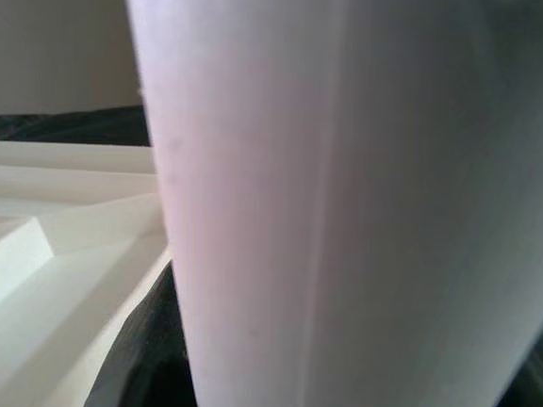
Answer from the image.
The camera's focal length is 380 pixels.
(1) Guess how far point (367, 181) is from the lens.
Solution: Approx. 0.045 m.
(2) Please report the distance between the lens and point (202, 170).
Solution: Approx. 0.051 m.
(3) Tell me how far into the scene point (304, 51) sits, measured from the camera.
Solution: Approx. 0.041 m.
(4) Point (287, 359) — depth?
Solution: Approx. 0.058 m.
(5) Depth estimate for point (201, 99), please.
Solution: Approx. 0.047 m.
(6) Camera distance of point (385, 135)?
Solution: Approx. 0.042 m.
(7) Camera-to-point (146, 336) range?
Solution: Approx. 0.062 m.
(8) Straight-line distance, point (385, 135) to point (367, 181)?
Solution: Approx. 0.006 m.
